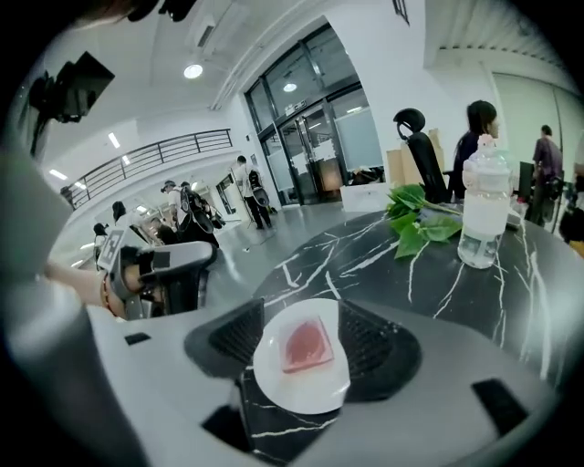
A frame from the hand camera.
what is distance of the meat seen at (306, 347) to the camera
Don't use digits. fifteen centimetres
Estimate the distance from the camera to the spot at pixel (297, 298). Don't use digits. twenty-four centimetres
Please compare the spot at pixel (338, 252) and the spot at pixel (214, 168) and say which is nearer to the camera. the spot at pixel (338, 252)
